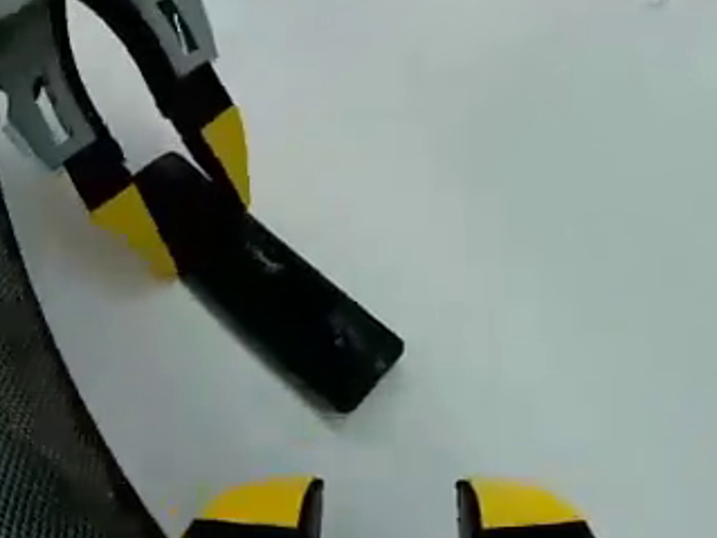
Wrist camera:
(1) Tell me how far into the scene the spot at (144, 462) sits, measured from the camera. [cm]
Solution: 16.5cm
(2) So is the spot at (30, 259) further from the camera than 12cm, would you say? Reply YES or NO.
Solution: YES
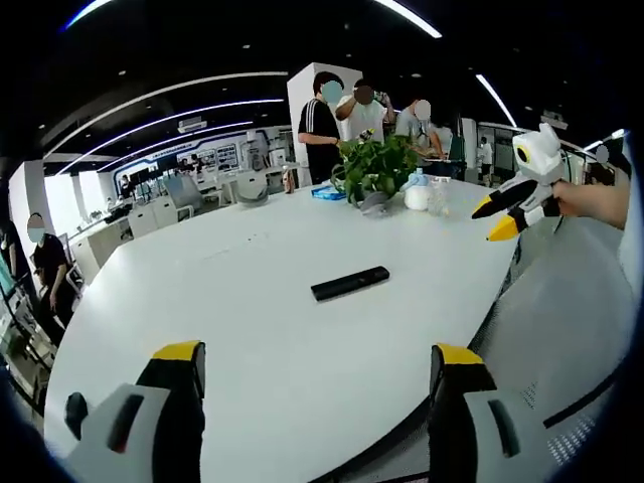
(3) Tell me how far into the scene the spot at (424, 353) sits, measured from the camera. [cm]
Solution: 23.4cm
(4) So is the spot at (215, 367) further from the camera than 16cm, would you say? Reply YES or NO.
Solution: YES
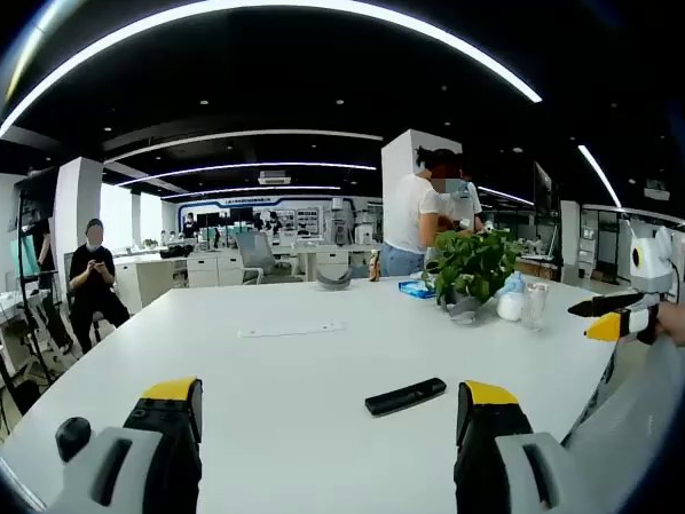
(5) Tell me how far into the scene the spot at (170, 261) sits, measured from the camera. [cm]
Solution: 250.0cm
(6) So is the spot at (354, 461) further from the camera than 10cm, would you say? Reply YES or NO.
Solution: YES
